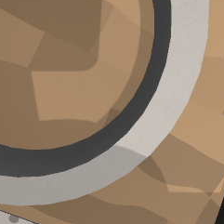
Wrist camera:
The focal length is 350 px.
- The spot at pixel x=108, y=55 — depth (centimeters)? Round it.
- The spot at pixel x=108, y=55 sits about 11 cm away.
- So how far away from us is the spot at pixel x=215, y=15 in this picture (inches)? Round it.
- About 4 in from the camera.
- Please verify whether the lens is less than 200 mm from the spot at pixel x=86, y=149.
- Yes
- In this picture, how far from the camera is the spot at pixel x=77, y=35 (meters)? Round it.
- 0.11 m from the camera.
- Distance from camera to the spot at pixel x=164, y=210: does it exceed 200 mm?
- No
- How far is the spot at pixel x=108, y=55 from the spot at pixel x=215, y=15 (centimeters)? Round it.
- I get 3 cm.
